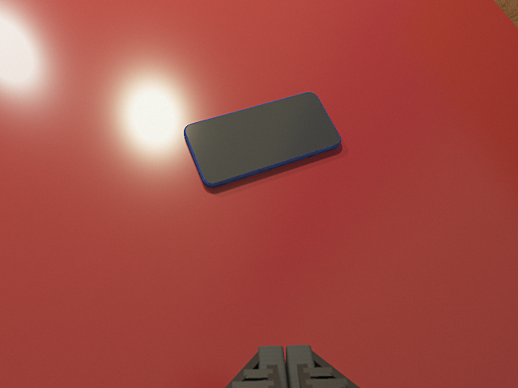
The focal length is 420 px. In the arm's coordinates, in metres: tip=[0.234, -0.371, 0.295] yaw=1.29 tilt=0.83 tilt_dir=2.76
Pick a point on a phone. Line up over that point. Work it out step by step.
Phone: pixel (260, 138)
Spot straight below the gripper: (235, 375)
Gap right in the image ≈ 0.024 m
Gap up in the image ≈ 0.207 m
Image right, in the arm's axes = (cos(yaw), sin(yaw)) = (cos(1.29), sin(1.29)) = (0.277, 0.961)
Image up, in the arm's axes = (-sin(yaw), cos(yaw)) = (-0.961, 0.277)
Move = gap right * image right + gap up * image up = 0.024 * (0.277, 0.961) + 0.207 * (-0.961, 0.277) = (-0.192, 0.080) m
New position = tip + move = (0.234, -0.371) + (-0.192, 0.080) = (0.042, -0.291) m
Distance to move = sqrt((-0.192)^2 + 0.080^2) = 0.208 m
Lined up to begin with (within 0.02 m)? 0.208 >= 0.02, so no
